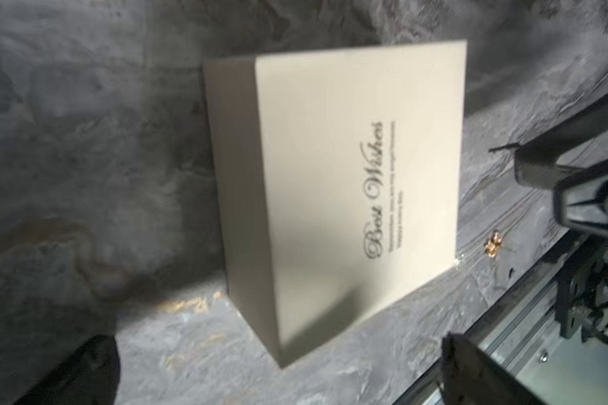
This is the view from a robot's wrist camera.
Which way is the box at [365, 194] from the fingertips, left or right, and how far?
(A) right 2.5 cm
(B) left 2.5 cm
(A) right 2.5 cm
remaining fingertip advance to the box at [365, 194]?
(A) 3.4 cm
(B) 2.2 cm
(B) 2.2 cm
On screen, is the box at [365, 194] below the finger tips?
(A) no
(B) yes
(A) no
